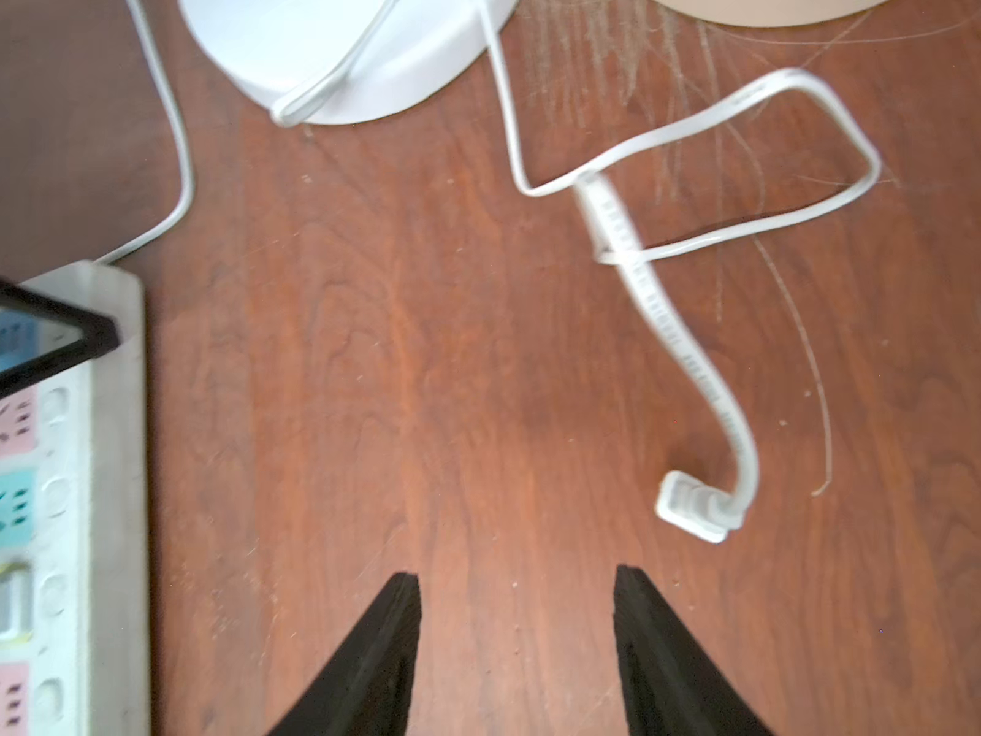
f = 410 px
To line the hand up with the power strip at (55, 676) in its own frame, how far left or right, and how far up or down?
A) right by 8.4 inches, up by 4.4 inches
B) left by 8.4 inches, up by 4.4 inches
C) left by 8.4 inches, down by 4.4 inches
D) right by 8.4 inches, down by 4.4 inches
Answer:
C
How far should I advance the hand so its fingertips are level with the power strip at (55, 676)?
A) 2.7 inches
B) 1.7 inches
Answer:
B
